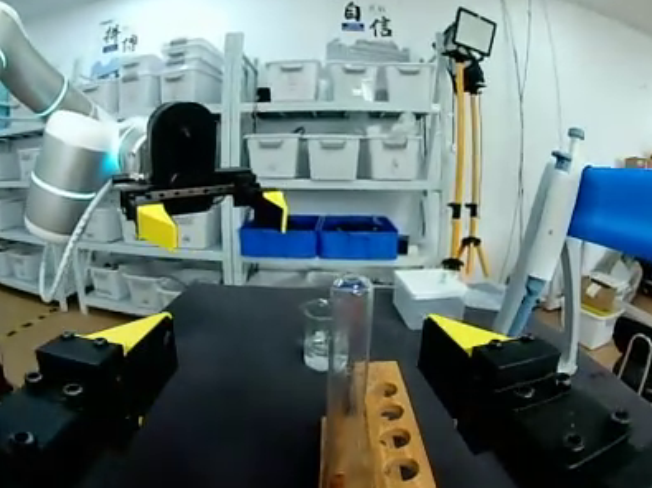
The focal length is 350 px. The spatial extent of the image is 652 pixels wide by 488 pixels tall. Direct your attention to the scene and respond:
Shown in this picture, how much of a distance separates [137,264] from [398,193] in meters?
1.880

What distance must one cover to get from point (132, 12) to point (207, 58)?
4.011 feet

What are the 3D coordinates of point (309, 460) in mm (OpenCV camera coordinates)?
(-11, 205, 281)

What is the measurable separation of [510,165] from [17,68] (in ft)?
9.050

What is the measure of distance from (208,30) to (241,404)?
2611 mm

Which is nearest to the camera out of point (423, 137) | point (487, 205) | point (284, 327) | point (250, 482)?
point (250, 482)

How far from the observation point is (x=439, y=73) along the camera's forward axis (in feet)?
5.667

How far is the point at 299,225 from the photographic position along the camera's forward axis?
2.241 metres

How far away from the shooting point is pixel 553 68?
7.062 feet

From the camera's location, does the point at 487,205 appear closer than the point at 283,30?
No

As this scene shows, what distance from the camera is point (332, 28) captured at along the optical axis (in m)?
2.128

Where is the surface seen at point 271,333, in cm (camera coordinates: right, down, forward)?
(-8.6, 14.7, 54.8)

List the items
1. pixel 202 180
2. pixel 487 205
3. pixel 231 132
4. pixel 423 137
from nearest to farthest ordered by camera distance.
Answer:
pixel 202 180
pixel 231 132
pixel 423 137
pixel 487 205

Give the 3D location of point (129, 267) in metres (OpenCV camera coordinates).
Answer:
(-1.321, 0.198, 2.097)

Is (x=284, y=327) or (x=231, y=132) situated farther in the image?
(x=231, y=132)

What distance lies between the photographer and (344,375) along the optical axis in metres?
0.160

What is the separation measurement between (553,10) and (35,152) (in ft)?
14.323

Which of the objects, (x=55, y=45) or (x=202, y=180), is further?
(x=55, y=45)

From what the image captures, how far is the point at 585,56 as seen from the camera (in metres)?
2.114

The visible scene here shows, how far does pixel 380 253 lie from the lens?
1820mm

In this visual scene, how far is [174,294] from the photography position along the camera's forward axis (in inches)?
70.57

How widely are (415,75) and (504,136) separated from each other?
103.6cm

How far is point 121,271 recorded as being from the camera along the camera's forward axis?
2.035 meters
